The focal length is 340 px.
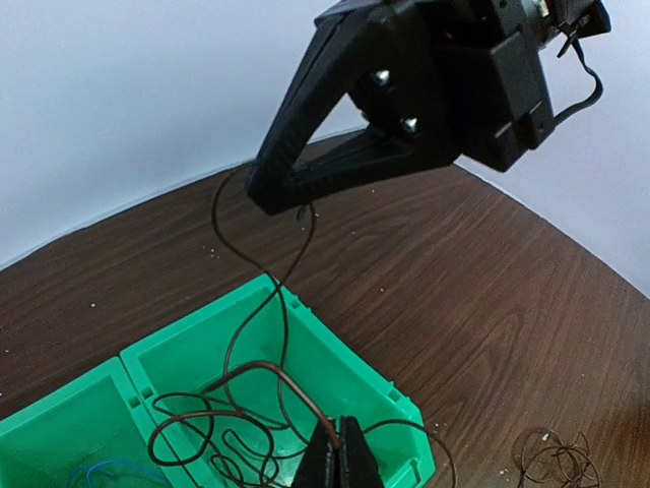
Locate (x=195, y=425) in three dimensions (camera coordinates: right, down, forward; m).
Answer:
(-0.104, 0.128, 0.221)

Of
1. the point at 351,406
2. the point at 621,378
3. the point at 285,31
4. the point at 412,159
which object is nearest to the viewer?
the point at 412,159

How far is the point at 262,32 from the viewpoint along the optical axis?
1.355 ft

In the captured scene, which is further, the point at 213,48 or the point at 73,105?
the point at 213,48

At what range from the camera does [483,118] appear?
10.2 centimetres

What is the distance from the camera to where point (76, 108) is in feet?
0.973

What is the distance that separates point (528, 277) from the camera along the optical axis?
1.310ft

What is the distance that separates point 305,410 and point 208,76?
420 mm

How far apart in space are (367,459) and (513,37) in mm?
118

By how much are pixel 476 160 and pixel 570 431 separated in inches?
11.76

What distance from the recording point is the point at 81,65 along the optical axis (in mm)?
273

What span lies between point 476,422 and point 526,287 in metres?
0.205

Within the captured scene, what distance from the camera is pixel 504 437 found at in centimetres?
24.3

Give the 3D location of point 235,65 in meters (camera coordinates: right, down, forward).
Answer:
(-0.139, -0.265, 0.420)

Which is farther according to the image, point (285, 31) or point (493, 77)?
point (285, 31)

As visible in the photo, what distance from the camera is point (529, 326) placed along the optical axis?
1.111 ft

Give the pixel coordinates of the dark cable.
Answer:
(294, 388)

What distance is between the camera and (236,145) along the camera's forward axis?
50.4cm
